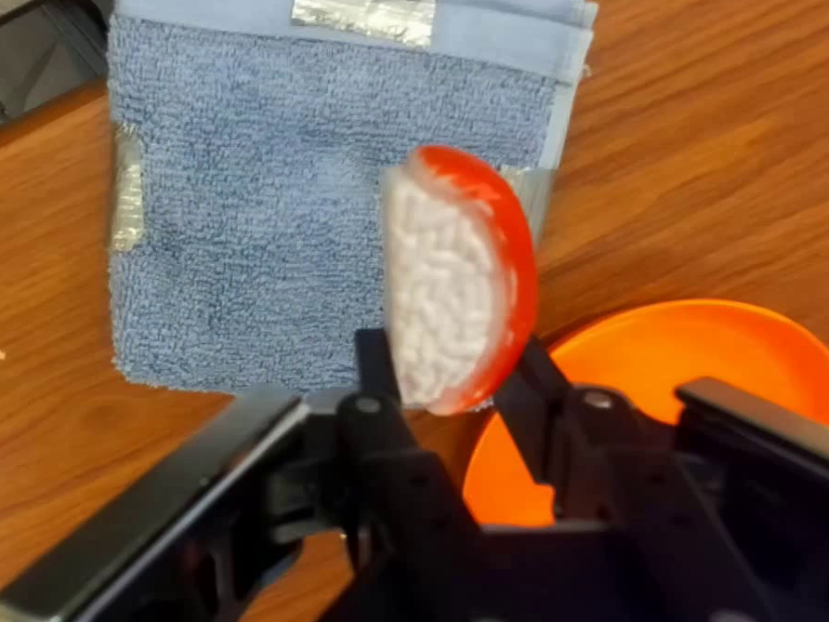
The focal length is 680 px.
### How wide is the toy where the fingers would close on it?
Approx. 31 mm

### Looking at this picture, how long is the toy?
Approx. 56 mm

